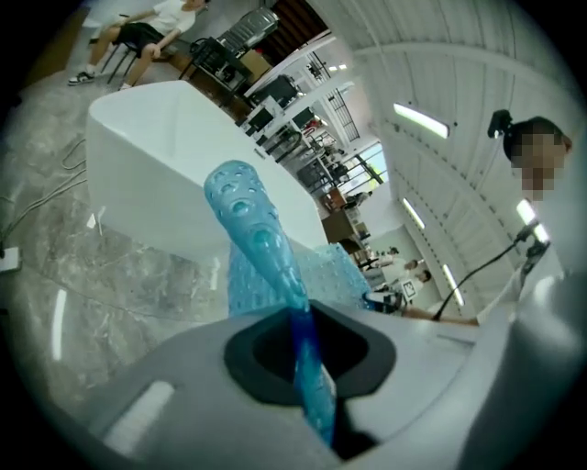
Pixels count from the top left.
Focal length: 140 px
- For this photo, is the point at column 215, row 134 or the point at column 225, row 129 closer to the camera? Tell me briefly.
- That's the point at column 215, row 134.
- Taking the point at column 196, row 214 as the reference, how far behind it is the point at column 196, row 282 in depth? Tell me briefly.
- The gap is 27.1 centimeters.
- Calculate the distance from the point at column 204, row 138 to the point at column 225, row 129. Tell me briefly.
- It comes to 27.2 centimeters.
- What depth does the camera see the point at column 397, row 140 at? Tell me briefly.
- It's 333.1 centimeters away.
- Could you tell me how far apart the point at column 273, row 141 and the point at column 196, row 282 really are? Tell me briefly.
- About 359.6 centimeters apart.
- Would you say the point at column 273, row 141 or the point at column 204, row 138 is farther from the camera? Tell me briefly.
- The point at column 273, row 141 is further.
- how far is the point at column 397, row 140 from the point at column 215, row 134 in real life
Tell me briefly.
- About 505.4 centimeters apart.
